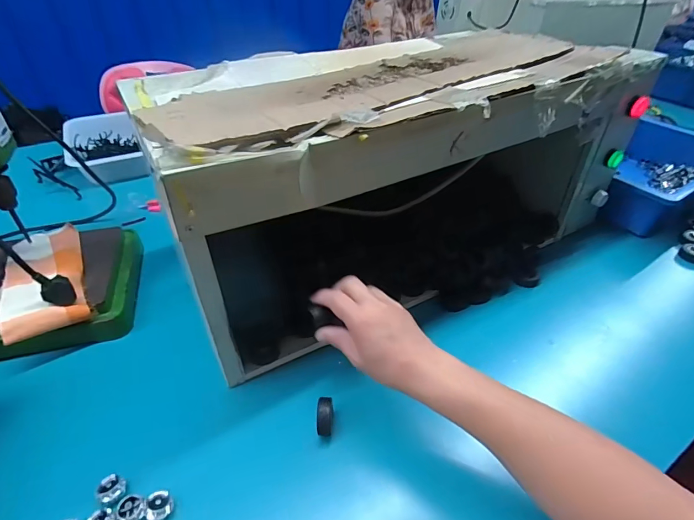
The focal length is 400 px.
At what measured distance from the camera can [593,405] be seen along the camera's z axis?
505 millimetres

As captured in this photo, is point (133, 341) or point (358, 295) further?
point (133, 341)

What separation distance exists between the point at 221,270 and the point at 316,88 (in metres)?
0.240

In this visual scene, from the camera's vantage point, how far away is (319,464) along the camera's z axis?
411 millimetres

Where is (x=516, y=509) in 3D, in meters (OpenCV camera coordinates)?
(0.152, 0.225, 0.363)

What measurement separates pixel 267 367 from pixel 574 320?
0.432 metres

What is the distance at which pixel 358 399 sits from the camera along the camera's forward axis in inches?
17.63

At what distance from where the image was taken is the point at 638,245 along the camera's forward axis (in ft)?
2.388

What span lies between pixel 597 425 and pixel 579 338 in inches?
4.27

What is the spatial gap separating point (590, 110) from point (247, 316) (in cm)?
54.6

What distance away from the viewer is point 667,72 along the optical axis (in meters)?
1.885

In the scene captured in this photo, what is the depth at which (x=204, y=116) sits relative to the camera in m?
0.370

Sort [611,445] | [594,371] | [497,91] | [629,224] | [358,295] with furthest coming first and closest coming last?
1. [629,224]
2. [594,371]
3. [497,91]
4. [358,295]
5. [611,445]

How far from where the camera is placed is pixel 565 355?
1.755 feet

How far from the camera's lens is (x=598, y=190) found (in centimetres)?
70.1

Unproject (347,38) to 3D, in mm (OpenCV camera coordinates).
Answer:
(-2, -1120, 2016)

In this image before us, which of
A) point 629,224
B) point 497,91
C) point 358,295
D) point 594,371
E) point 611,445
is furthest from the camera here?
point 629,224

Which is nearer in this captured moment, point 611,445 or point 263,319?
point 611,445

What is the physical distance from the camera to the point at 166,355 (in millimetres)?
546

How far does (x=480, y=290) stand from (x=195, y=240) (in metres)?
0.426

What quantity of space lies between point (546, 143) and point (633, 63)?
0.145m

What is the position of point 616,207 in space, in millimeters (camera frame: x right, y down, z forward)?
(489, -95, 735)
